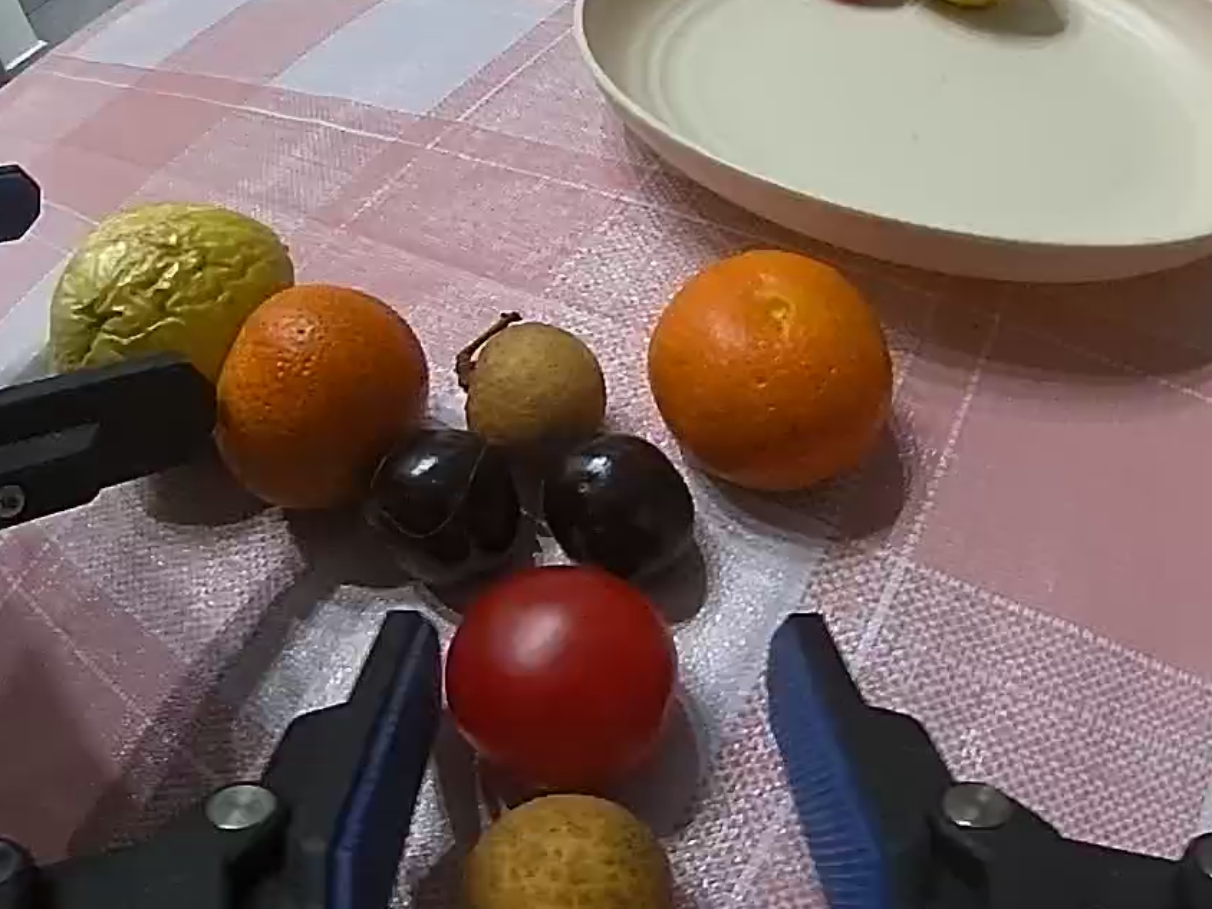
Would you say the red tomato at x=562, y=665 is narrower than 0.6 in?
no
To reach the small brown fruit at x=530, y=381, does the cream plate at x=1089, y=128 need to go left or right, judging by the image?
left
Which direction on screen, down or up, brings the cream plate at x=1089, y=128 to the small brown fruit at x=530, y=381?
down
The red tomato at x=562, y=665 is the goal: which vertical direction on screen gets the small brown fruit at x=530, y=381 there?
down
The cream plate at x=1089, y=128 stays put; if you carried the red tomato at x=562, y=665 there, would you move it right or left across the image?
right
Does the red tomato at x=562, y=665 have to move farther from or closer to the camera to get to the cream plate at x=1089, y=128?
farther
